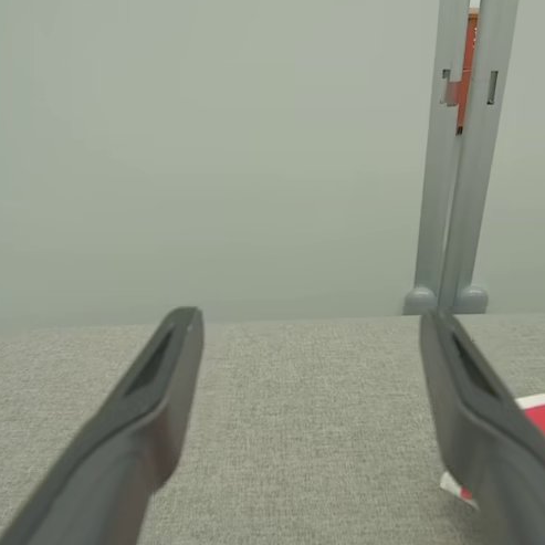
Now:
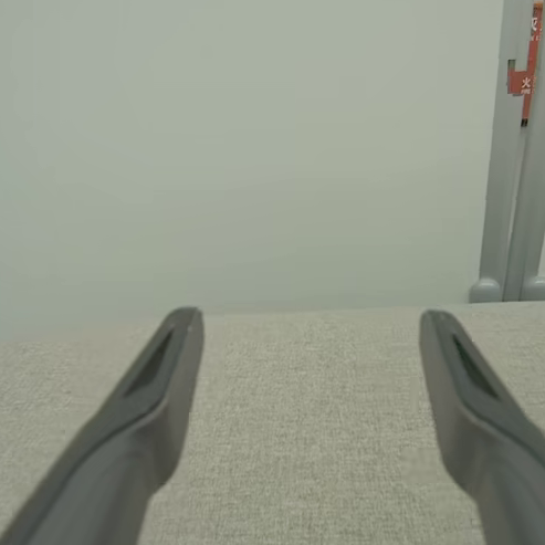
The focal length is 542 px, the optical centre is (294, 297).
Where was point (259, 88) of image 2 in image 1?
[190, 87]
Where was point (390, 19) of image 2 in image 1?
[325, 22]
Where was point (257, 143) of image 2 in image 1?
[187, 143]
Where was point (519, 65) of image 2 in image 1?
[453, 76]
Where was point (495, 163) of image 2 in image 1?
[430, 172]
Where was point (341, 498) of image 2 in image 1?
[238, 535]
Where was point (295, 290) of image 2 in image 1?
[229, 296]
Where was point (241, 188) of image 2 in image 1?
[171, 190]
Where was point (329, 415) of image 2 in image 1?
[236, 440]
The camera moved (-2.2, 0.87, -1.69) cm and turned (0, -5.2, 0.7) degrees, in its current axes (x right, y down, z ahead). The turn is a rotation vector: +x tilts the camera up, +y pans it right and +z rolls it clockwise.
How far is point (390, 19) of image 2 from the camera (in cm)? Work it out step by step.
Same point in image 1: (325, 22)
Lens distortion: small
Without the rotation = (325, 22) rotated by (0, 5.2, -0.7) degrees = (371, 19)
Shift in x = 371 - 390 = -19 px
Pixels from centre = 371 - 294 = 77 px
Depth = (focal length * move right - pixels from centre * move ahead) / shift = (542 * (-2.2) - 77 * (-1.69)) / (-19) = (-1192.4 - (-130.13)) / (-19) = -1062.27 / (-19) = 55.9 cm
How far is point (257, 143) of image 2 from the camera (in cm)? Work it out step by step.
Same point in image 1: (187, 143)
Lens distortion: small
Without the rotation = (187, 143) rotated by (0, 5.2, -0.7) degrees = (236, 146)
Shift in x = 236 - 257 = -21 px
Pixels from centre = 236 - 294 = -58 px
Depth = (focal length * move right - pixels from centre * move ahead) / shift = (542 * (-2.2) - (-58) * (-1.69)) / (-21) = (-1192.4 - 98.02) / (-21) = -1290.42 / (-21) = 61.4 cm
